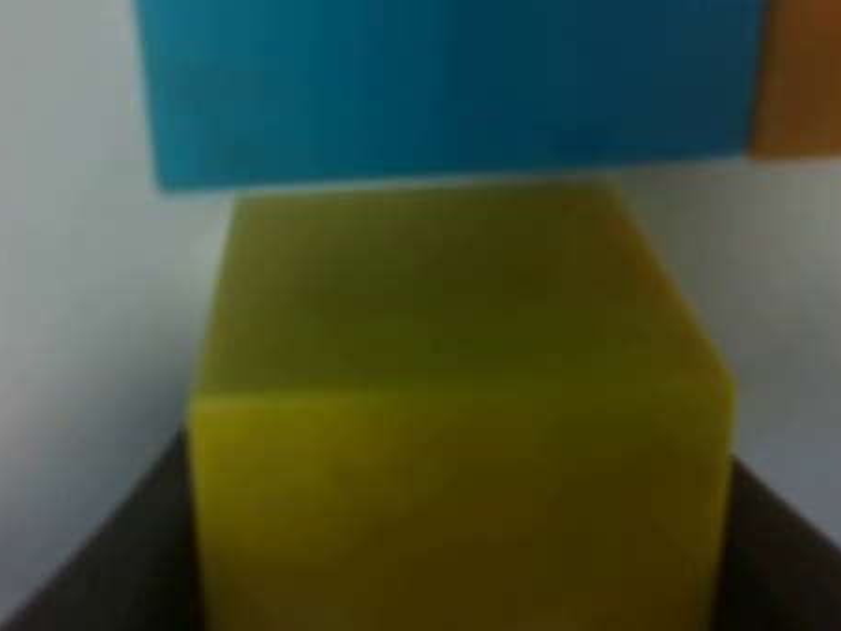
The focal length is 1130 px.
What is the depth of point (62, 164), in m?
0.12
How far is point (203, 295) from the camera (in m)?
0.13
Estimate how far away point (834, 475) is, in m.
0.10
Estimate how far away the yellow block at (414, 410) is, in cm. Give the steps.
True span ≈ 4.6 cm
Endpoints: (192, 410), (732, 410)
Span in pixels = 732 - 192 = 540 px
Depth = focal length · true span / span in pixels = 1130 · 4.6 / 540 = 9.6 cm
